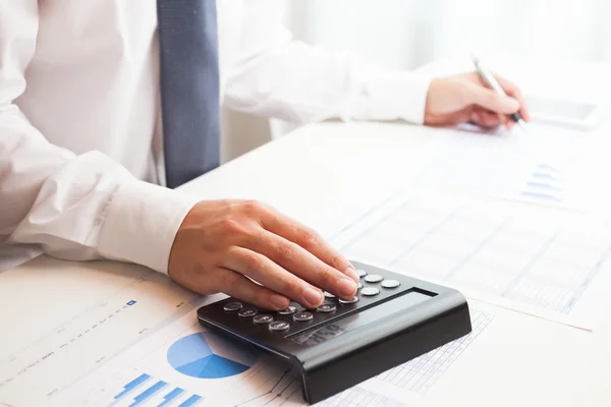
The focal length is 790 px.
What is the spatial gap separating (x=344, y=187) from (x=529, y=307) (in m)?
0.33

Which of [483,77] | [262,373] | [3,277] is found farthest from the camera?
[483,77]

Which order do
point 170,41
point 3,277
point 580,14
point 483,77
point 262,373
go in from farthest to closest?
point 580,14
point 483,77
point 170,41
point 3,277
point 262,373

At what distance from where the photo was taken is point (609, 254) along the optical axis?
2.70ft

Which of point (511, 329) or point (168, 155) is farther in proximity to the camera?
point (168, 155)

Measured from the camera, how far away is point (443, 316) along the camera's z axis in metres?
0.66

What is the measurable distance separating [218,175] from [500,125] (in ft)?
1.54

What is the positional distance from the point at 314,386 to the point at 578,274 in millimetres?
340

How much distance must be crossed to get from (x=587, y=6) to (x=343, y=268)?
1.16m

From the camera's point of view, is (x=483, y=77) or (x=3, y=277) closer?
(x=3, y=277)

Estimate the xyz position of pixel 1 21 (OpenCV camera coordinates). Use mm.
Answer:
(-327, -196, 849)

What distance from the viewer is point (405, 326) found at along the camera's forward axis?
2.08 ft

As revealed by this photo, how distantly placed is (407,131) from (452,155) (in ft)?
0.40

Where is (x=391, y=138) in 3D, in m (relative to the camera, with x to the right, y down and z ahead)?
(0.13, -0.10, 1.17)

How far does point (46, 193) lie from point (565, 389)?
0.54 metres

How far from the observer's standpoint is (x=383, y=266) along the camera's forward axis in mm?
794

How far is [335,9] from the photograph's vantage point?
187 centimetres

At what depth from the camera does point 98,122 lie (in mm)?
990

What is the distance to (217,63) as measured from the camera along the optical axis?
3.39 feet

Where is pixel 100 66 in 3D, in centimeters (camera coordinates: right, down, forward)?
(-25, -17, 96)

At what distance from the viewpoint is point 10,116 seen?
2.91ft

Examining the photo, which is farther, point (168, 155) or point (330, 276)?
point (168, 155)

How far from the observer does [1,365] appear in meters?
0.63
